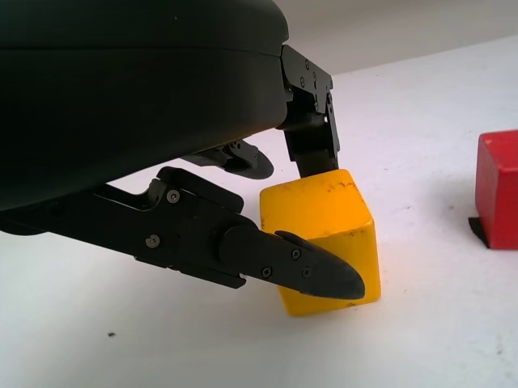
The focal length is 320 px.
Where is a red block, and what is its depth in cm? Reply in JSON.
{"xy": [497, 161], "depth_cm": 14.4}
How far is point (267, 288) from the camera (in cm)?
17.7
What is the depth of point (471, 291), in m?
0.141
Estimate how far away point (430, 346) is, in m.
0.126
